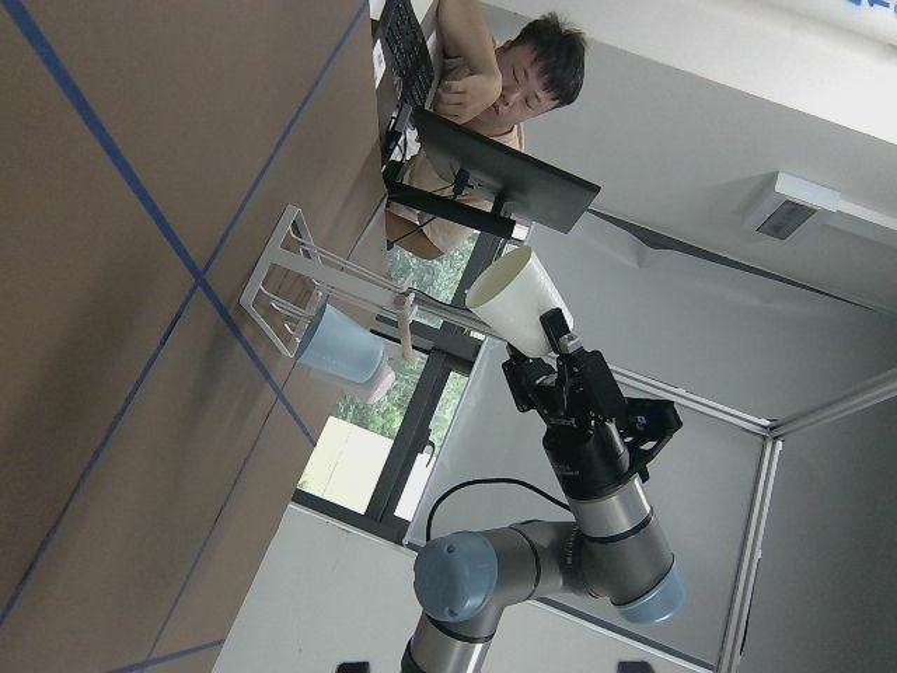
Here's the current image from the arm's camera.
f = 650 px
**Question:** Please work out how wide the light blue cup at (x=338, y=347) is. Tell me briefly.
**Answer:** Somewhere near 3.5 inches.

